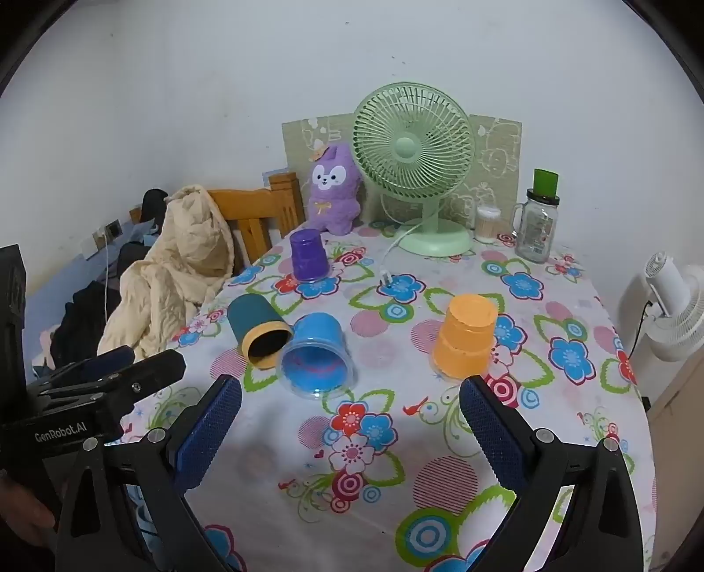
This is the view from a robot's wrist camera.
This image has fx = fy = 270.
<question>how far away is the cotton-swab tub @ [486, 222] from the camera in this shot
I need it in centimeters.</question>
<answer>About 51.0 cm</answer>
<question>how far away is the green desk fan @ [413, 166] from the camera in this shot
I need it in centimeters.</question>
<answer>About 38.3 cm</answer>
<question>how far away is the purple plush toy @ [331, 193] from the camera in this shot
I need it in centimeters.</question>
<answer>About 57.7 cm</answer>
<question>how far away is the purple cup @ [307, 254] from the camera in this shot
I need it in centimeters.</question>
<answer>About 44.0 cm</answer>
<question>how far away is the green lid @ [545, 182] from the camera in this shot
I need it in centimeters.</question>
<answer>About 37.1 cm</answer>
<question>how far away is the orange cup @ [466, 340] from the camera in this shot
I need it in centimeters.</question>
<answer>About 24.3 cm</answer>
